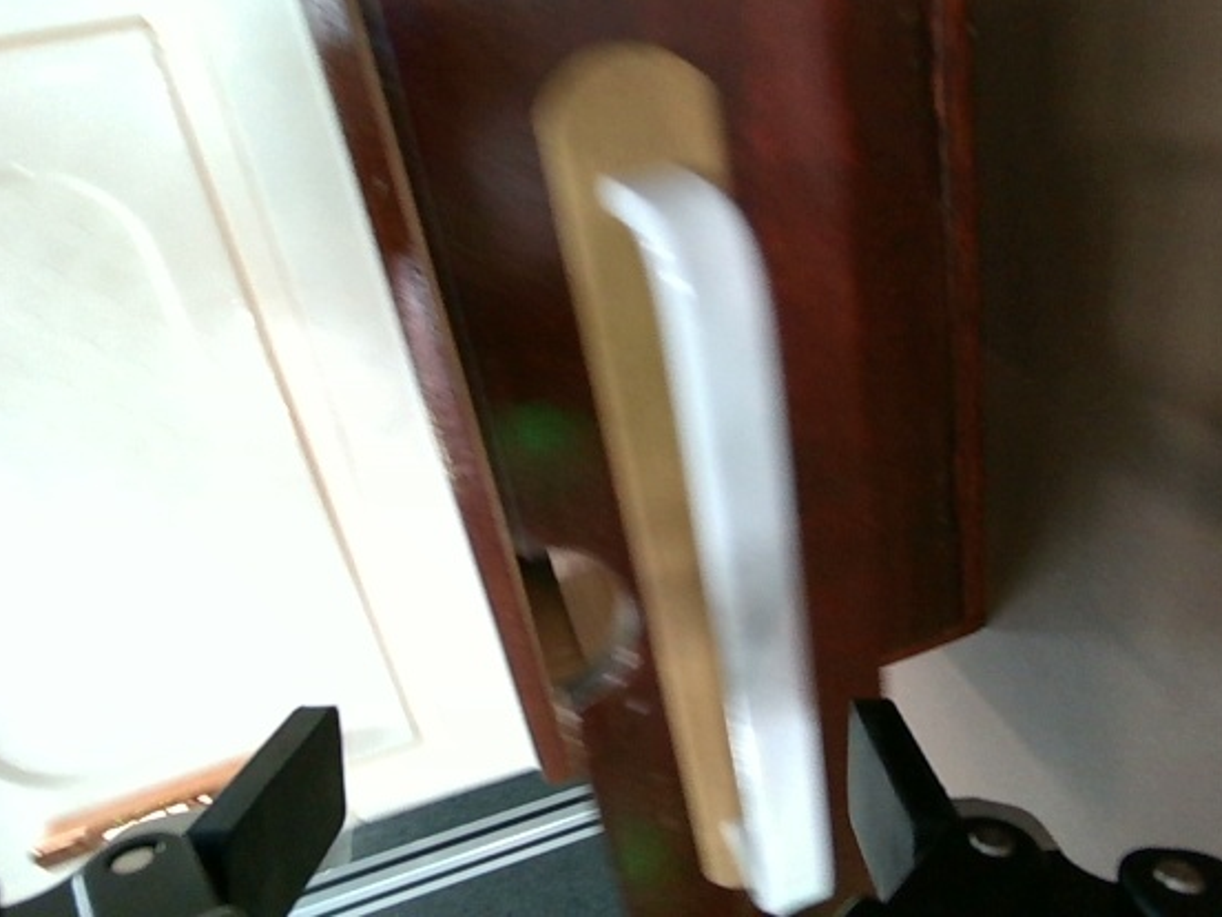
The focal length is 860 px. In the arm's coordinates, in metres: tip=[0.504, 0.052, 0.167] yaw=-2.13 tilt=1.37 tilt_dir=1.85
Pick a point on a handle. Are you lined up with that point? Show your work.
Handle: at (725, 543)
Spot straight below the gripper: (716, 633)
Gap right in the picture ≈ -0.006 m
Gap up in the picture ≈ 0.027 m
Picture right, in the arm's axes = (cos(yaw), sin(yaw)) = (cos(-2.13), sin(-2.13)) = (-0.531, -0.848)
Picture up, in the arm's axes = (-sin(yaw), cos(yaw)) = (0.848, -0.531)
Move = gap right · picture right + gap up · picture up = -0.006 · (-0.531, -0.848) + 0.027 · (0.848, -0.531) = (0.026, -0.009) m
Target = tip + move = (0.504, 0.052) + (0.026, -0.009) = (0.530, 0.043) m
Distance to move = √(0.026² + (-0.009)²) = 0.028 m
Lined up (within 0.02 m)? 0.028 ≥ 0.02, so no
